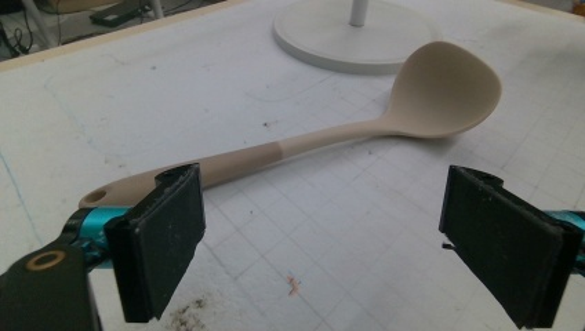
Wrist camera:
the point at (276, 73) depth from viewpoint:
12.6 inches.
the point at (214, 232) distance to camera:
7.3 inches.
Distance (the point at (276, 73), the point at (18, 21)):
79.9 inches.
depth margin the point at (360, 86) over the point at (533, 166):
2.9 inches.
